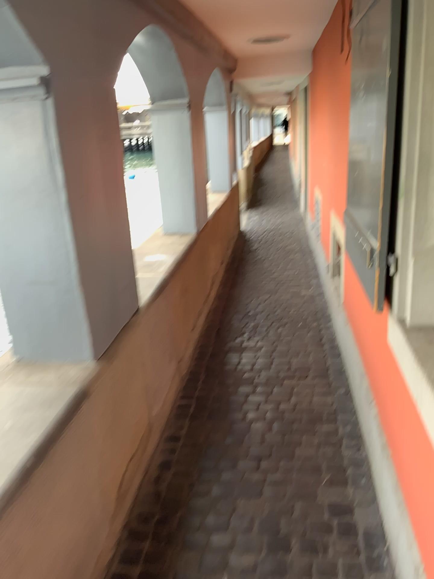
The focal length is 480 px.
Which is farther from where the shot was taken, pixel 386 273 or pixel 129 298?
pixel 129 298

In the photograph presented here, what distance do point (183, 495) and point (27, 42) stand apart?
1.74 m

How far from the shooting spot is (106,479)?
1.69 m

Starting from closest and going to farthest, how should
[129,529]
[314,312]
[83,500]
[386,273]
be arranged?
[83,500] < [386,273] < [129,529] < [314,312]

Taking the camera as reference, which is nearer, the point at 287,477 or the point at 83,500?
the point at 83,500

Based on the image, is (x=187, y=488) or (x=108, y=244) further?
(x=187, y=488)

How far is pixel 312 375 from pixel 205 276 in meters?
1.30

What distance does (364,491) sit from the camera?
197 cm

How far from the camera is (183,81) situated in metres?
3.32

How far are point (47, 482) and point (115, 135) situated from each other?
4.31 feet

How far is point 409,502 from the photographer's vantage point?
155cm

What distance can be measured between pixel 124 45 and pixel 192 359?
1908 mm

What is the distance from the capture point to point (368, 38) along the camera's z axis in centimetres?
175

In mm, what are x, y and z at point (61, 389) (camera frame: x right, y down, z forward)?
(-494, 338, 1540)

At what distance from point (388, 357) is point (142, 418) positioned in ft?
3.45

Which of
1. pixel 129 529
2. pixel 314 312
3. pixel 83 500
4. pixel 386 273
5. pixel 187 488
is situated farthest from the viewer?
pixel 314 312

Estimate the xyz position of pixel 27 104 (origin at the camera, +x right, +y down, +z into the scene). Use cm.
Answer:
(-57, -54, 147)

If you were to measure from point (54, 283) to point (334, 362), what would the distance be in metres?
1.96

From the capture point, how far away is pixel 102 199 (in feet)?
5.96

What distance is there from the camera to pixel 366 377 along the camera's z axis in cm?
229

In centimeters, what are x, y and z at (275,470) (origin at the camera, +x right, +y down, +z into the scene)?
(26, 83, 214)

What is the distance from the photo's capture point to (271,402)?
265 centimetres

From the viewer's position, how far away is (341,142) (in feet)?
13.3
